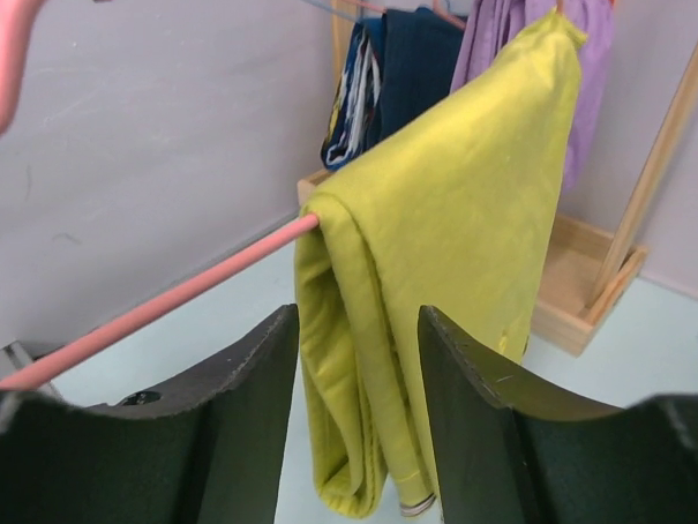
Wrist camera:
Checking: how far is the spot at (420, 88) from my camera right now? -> It's about 62.2 centimetres away.
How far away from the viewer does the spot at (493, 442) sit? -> Around 6.5 centimetres.
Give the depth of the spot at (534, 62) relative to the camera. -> Around 23.6 centimetres.
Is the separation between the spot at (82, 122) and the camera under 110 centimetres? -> yes
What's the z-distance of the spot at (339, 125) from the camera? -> Roughly 66.7 centimetres from the viewpoint.
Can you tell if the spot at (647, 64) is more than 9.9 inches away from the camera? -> yes
